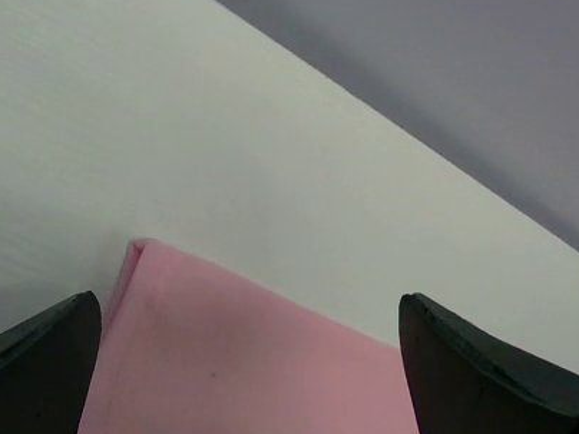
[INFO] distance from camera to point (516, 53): 21.8 cm
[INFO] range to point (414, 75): 24.5 cm
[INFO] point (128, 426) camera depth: 18.1 cm
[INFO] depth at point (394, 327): 25.3 cm
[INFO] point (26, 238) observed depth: 17.0 cm
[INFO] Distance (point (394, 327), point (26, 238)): 15.8 cm
